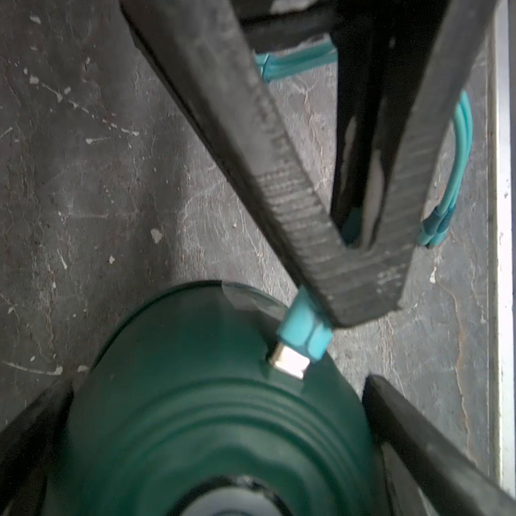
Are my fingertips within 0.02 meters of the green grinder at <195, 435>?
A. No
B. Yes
A
